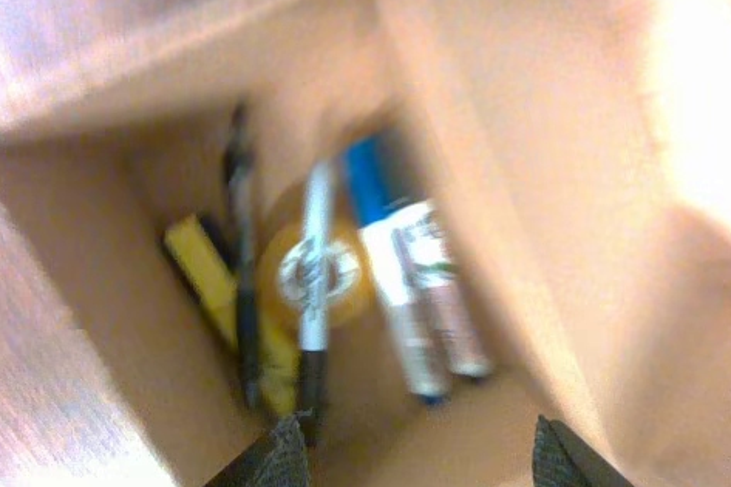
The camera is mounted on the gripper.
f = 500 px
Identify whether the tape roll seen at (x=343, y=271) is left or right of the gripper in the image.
Left.
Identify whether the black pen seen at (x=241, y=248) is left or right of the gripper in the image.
Left.
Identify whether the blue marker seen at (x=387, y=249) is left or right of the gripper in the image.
Left.
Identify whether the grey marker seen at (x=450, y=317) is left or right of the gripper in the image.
Right.
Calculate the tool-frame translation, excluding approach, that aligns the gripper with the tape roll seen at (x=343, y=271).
Left 3.9 centimeters; down 3.6 centimeters.
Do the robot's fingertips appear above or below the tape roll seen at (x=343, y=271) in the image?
Below.
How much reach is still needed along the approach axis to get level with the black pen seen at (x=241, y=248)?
14.7 centimeters.
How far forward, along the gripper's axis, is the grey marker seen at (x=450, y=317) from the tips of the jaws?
16.1 centimeters.
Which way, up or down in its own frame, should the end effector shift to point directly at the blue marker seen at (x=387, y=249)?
Down.
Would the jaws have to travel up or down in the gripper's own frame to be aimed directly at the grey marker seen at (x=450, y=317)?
Down.
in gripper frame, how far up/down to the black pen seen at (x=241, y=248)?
Down 2.3 centimeters.
